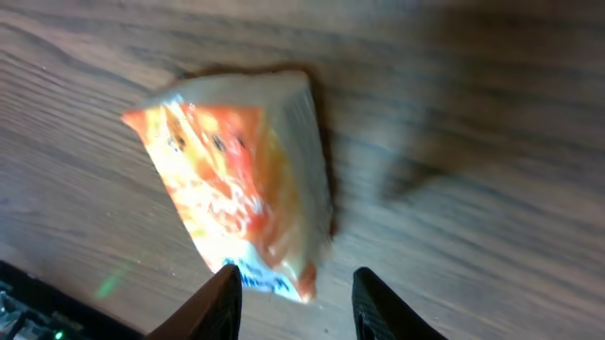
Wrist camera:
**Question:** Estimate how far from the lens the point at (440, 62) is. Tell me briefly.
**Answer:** In this image, the depth of the point at (440, 62) is roughly 0.072 m.

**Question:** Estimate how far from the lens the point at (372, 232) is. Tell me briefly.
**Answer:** In this image, the depth of the point at (372, 232) is roughly 0.114 m.

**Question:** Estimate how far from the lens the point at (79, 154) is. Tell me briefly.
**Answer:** In this image, the depth of the point at (79, 154) is roughly 0.160 m.

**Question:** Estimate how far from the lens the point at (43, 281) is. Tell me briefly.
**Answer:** In this image, the depth of the point at (43, 281) is roughly 0.386 m.

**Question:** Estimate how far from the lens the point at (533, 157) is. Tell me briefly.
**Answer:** In this image, the depth of the point at (533, 157) is roughly 0.077 m.

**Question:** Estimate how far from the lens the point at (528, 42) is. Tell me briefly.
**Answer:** In this image, the depth of the point at (528, 42) is roughly 0.063 m.

